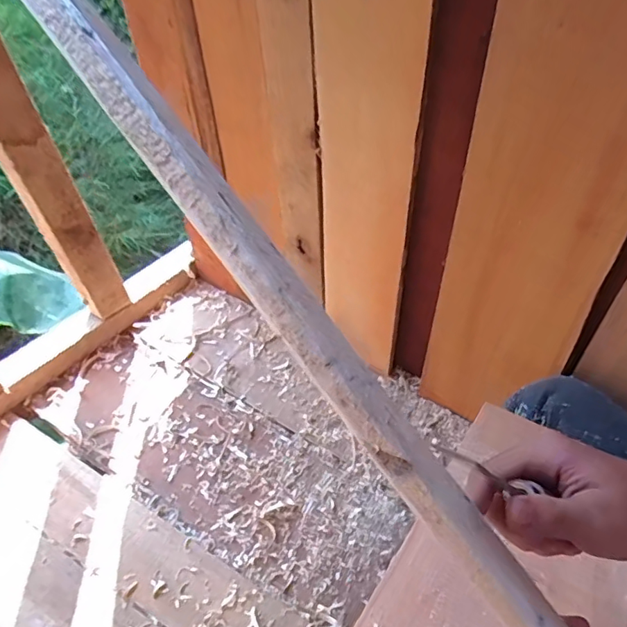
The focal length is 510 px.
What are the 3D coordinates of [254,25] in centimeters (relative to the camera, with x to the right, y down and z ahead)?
(-4.9, -27.8, 56.7)

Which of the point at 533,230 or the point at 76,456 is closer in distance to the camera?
the point at 533,230

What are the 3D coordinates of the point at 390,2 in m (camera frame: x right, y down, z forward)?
(0.070, -0.253, 0.459)

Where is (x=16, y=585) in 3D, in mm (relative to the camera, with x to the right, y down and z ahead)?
(-319, 303, 593)

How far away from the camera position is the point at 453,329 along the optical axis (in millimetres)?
598

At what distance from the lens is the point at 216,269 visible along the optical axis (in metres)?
0.897

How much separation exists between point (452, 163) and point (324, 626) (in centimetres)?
50.1

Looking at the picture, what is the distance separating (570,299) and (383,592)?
0.335 metres

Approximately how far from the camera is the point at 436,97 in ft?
1.550

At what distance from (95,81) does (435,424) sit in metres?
0.574

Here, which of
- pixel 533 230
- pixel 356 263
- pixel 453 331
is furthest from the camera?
pixel 356 263

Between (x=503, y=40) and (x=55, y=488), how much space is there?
680 millimetres

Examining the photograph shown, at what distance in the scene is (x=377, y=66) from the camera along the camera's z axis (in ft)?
1.637

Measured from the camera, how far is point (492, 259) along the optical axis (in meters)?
0.522

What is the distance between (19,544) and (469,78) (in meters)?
0.682

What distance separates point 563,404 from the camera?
472mm

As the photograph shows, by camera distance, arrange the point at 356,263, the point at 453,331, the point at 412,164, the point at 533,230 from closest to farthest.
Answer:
the point at 533,230
the point at 412,164
the point at 453,331
the point at 356,263

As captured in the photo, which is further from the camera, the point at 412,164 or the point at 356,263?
the point at 356,263

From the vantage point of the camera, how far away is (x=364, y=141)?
55.3cm

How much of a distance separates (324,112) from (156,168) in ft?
1.211

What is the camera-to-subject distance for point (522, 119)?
0.435 meters

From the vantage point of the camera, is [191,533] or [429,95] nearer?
[429,95]

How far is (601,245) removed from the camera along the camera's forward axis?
436 millimetres
